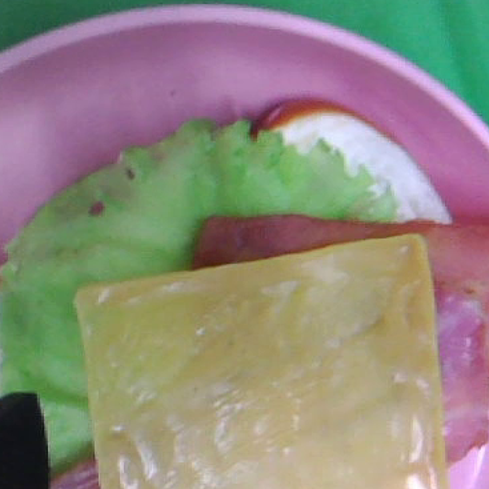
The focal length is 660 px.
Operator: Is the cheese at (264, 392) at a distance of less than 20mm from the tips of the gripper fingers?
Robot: no
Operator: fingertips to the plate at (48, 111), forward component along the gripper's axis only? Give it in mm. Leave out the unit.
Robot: 57
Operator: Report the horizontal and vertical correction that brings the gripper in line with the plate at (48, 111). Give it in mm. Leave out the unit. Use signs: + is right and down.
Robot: (-58, -51)
